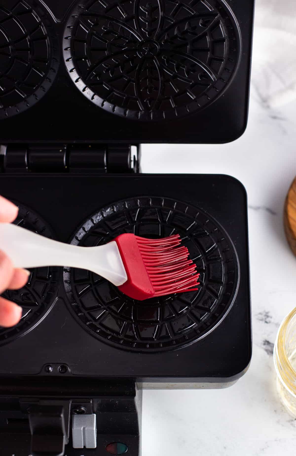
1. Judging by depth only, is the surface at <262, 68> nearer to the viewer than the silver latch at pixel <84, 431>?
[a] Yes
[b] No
b
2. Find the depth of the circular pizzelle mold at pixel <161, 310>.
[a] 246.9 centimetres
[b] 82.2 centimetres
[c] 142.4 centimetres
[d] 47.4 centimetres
d
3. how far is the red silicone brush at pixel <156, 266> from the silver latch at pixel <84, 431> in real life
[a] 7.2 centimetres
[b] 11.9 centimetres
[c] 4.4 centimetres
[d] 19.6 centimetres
b
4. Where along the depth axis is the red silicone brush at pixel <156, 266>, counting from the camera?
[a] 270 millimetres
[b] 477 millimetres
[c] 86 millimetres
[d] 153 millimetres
b
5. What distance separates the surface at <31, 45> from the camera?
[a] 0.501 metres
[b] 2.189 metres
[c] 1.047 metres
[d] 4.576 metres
a
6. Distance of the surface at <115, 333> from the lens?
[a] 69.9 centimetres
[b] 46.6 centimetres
b
